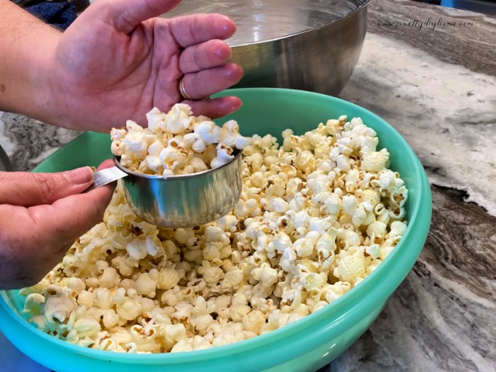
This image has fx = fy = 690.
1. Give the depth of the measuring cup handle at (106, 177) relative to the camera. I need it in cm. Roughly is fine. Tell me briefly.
Roughly 43 centimeters from the viewpoint.
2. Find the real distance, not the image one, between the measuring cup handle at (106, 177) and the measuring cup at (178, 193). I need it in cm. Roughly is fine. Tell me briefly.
About 5 centimeters apart.
